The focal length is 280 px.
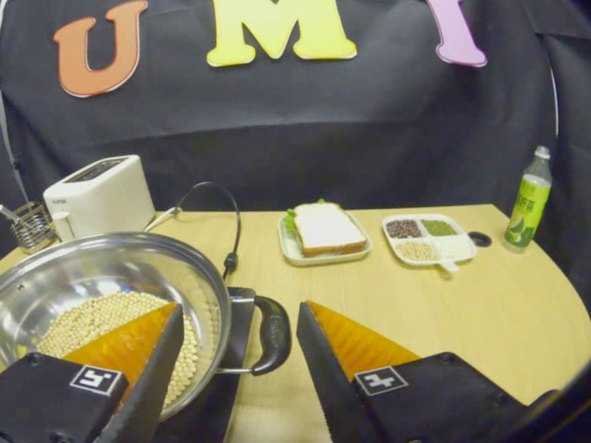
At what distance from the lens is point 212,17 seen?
46.1 cm

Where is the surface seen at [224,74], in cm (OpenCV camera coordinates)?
(-14.7, -38.3, 53.7)

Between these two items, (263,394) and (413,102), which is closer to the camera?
(263,394)

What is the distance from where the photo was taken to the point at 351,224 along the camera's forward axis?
477 millimetres

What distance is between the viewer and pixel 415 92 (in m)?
0.568

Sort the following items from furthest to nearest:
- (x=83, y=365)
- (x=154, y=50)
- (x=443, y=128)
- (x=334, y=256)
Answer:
(x=443, y=128) → (x=154, y=50) → (x=334, y=256) → (x=83, y=365)

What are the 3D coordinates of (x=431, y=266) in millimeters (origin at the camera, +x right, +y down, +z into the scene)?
(225, 85, 409)

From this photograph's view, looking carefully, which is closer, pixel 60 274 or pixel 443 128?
pixel 60 274

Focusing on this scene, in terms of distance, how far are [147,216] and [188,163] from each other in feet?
0.629

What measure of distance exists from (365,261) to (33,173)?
2.977ft

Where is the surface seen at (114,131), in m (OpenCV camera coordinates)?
(-0.450, -0.259, 0.557)

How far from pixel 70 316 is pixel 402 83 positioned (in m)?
0.795

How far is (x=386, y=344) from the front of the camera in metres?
0.106

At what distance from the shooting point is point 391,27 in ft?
1.607

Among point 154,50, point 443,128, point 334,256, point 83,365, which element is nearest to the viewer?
point 83,365

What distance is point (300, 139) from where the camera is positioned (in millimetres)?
622

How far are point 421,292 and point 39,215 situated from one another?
71.8 cm

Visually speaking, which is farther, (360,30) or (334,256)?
(360,30)

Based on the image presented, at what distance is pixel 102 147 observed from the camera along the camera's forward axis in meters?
0.568

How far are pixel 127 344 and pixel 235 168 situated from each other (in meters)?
0.597

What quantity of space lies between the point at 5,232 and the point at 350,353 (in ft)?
2.971

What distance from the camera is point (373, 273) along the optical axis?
1.325ft

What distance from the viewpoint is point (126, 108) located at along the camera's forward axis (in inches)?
21.06
